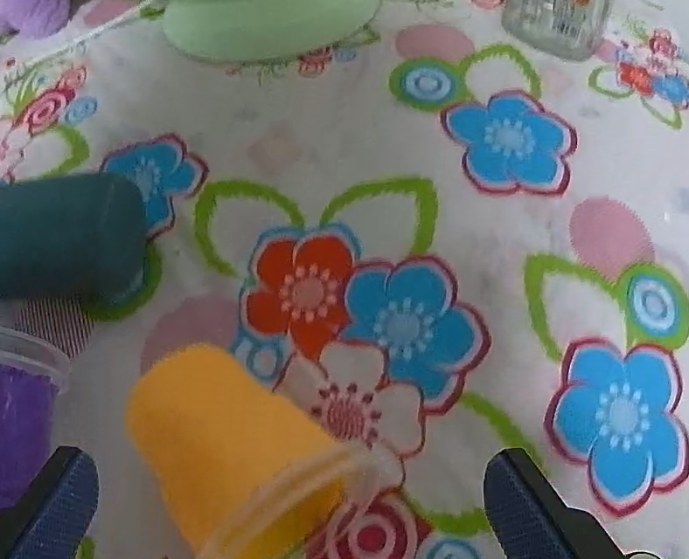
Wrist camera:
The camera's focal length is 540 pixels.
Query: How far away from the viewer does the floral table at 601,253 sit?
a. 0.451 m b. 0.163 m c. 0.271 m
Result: c.
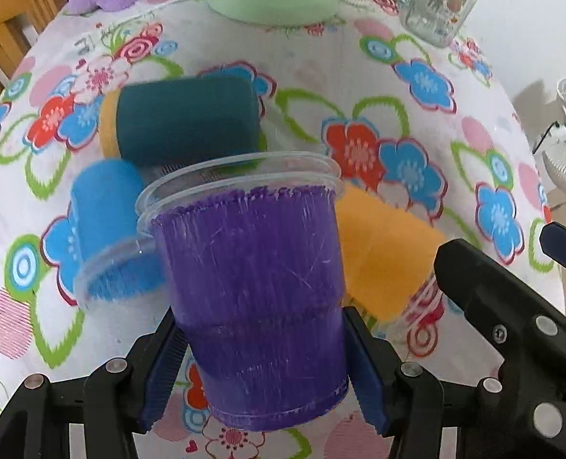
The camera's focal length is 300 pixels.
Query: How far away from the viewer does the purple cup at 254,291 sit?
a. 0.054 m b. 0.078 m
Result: b.
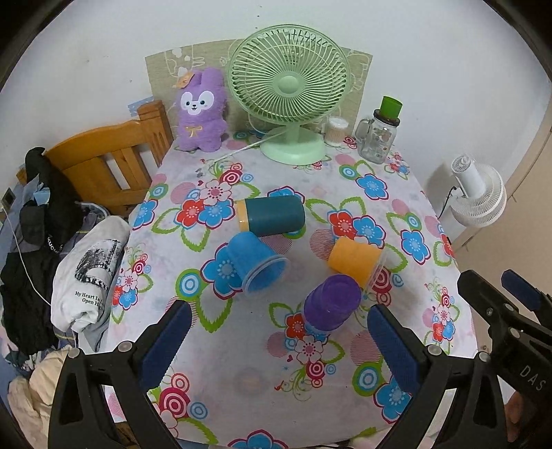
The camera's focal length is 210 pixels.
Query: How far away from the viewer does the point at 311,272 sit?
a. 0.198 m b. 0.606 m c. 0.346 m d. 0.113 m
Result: c.
